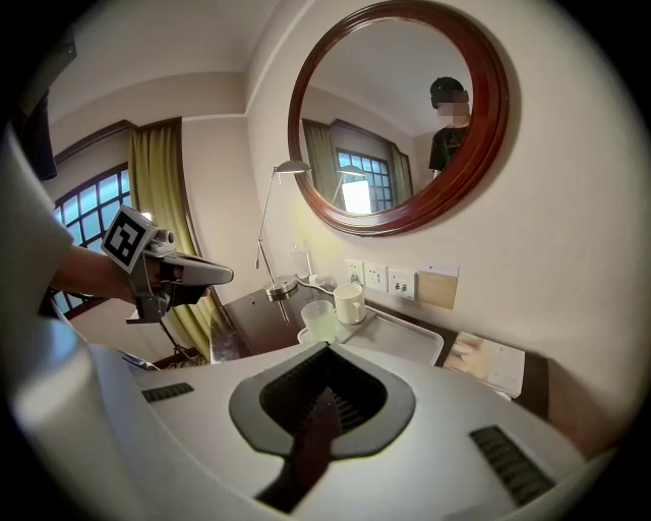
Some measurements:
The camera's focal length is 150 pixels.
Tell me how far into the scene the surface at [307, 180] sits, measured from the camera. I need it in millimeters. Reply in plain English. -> The camera sees the surface at [307, 180] at a depth of 614 mm.
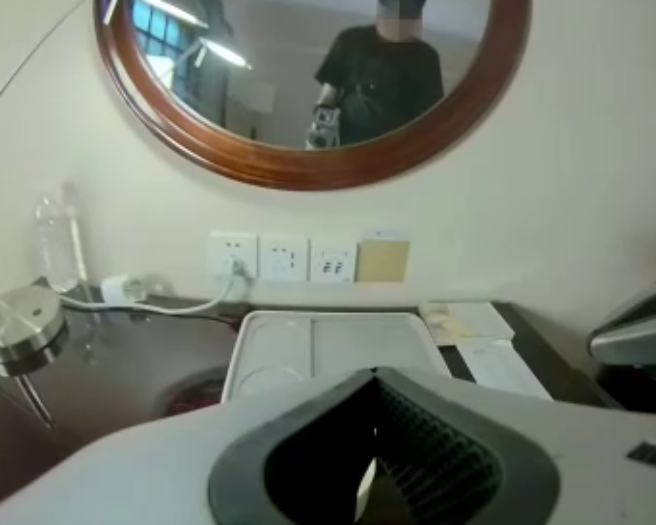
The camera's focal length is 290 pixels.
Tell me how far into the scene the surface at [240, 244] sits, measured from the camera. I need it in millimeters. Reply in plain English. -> The camera sees the surface at [240, 244] at a depth of 546 mm.
